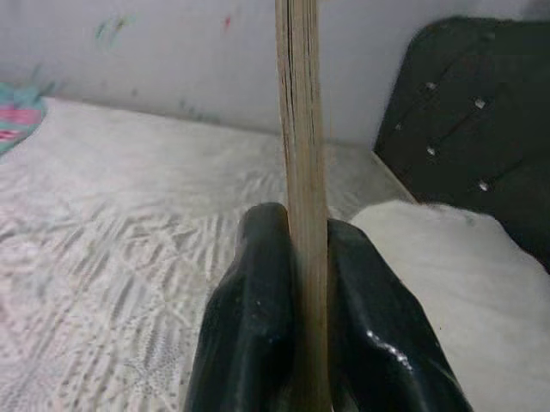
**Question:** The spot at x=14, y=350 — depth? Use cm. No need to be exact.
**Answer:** 47

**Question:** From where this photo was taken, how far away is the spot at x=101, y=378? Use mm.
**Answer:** 460

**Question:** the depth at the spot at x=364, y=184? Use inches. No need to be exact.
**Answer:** 47

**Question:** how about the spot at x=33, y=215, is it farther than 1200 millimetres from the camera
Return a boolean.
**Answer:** false

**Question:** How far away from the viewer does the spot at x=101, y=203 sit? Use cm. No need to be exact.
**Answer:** 80

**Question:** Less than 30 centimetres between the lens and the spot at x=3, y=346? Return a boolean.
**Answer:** false

